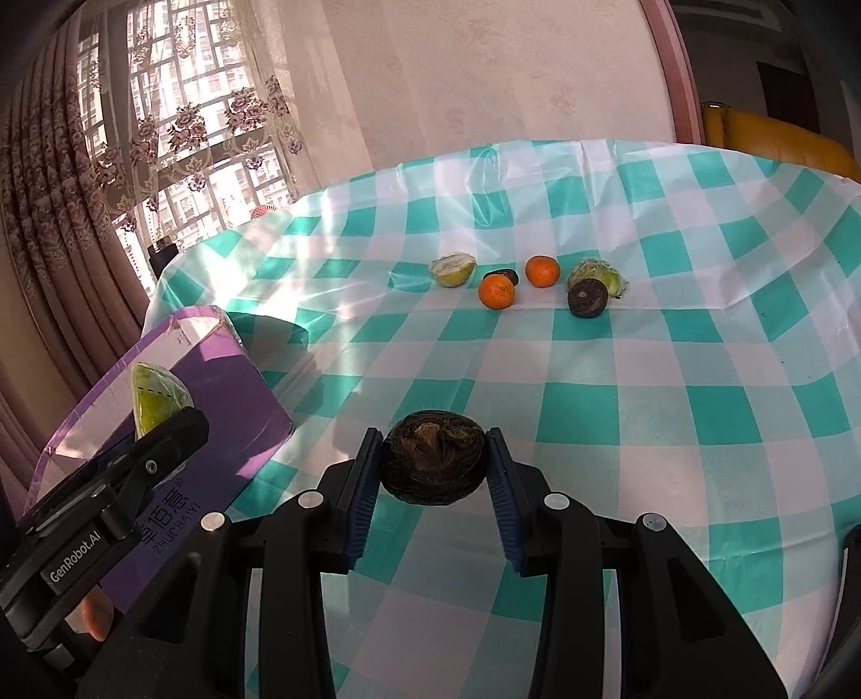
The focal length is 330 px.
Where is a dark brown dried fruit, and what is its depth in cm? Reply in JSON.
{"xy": [435, 465], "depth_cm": 10.6}
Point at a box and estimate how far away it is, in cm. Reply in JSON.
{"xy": [226, 398], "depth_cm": 21.8}
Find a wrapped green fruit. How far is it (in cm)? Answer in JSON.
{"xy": [597, 276], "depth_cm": 30.3}
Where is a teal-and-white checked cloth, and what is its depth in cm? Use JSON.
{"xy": [619, 409], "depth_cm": 20.6}
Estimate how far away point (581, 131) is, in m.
0.619
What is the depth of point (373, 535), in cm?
18.3
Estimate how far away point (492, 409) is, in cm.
24.3
